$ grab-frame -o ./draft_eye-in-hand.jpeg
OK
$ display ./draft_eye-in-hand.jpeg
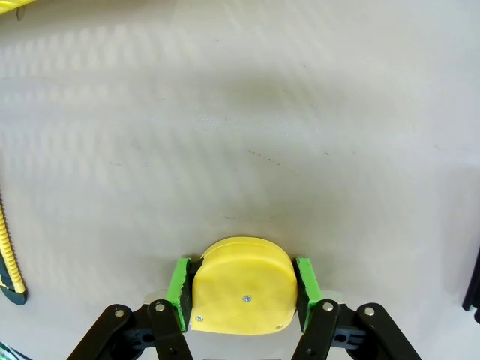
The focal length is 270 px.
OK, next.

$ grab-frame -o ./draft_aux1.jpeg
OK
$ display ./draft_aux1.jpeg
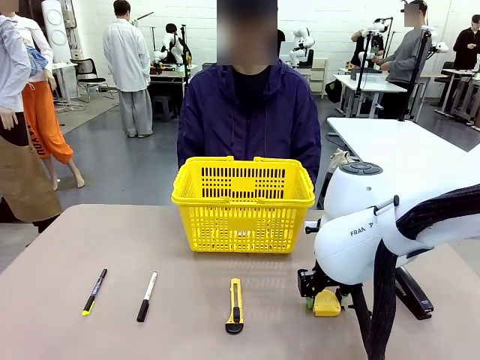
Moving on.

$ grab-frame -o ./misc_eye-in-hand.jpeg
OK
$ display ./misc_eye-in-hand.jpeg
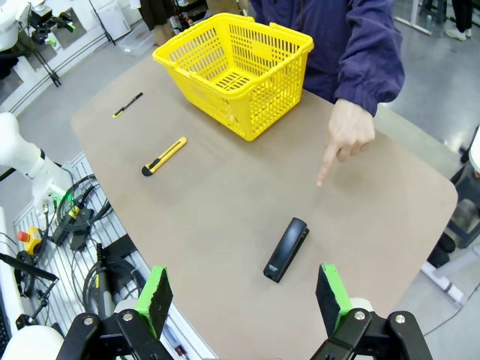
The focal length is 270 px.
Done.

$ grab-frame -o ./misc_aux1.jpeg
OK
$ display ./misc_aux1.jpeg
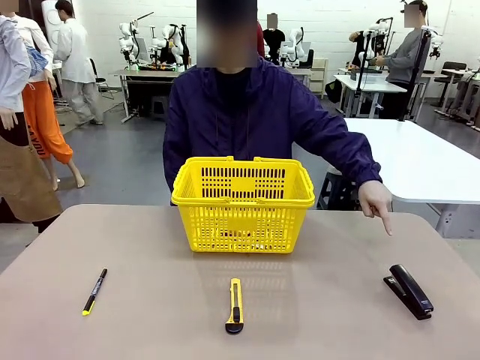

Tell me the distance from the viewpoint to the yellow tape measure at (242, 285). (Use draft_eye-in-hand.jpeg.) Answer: 12.2 centimetres
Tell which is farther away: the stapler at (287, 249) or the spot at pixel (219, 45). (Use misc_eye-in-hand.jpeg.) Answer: The spot at pixel (219, 45)
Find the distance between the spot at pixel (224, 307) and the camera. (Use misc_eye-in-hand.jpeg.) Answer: 47.0 centimetres
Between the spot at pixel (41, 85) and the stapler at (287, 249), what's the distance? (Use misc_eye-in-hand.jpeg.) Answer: 441.7 centimetres
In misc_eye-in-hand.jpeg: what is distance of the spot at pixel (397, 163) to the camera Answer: 54.2 centimetres
